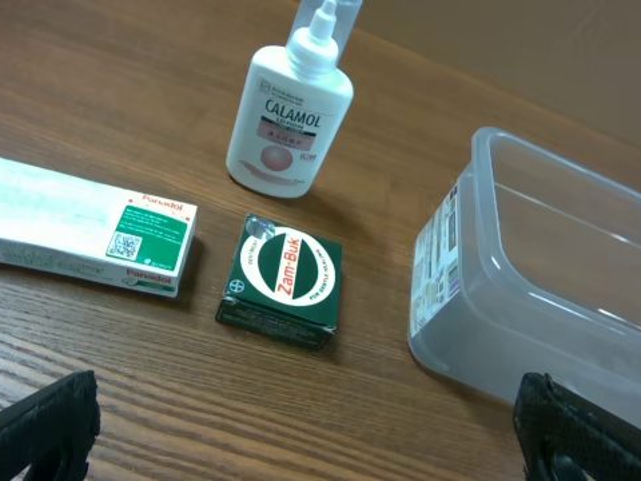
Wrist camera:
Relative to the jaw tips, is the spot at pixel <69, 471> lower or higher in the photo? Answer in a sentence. The spot at pixel <69, 471> is lower in the photo.
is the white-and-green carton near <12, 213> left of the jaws Yes
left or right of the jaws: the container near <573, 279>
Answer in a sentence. The lateral correction needed for the container near <573, 279> is to the right.
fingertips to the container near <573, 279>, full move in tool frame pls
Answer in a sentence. Move the gripper 20.5 cm to the right, 10.1 cm down and 21.5 cm forward.
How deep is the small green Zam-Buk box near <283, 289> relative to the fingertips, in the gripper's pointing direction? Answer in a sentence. Moving straight along its axis, the tool tip reaches the level of the small green Zam-Buk box near <283, 289> after 12.6 cm.
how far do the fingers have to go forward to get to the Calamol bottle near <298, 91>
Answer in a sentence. The gripper's remaining advance to be level with the Calamol bottle near <298, 91> is 18.5 cm.
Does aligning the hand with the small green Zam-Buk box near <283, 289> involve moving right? No
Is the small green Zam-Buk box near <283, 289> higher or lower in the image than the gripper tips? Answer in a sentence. The small green Zam-Buk box near <283, 289> is higher in the image.
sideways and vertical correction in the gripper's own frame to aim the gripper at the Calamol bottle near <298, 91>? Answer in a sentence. Move the gripper 0.6 cm to the left and 4.1 cm up.
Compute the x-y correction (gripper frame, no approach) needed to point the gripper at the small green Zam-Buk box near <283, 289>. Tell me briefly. You'd move 1.3 cm to the left and 5.3 cm down.
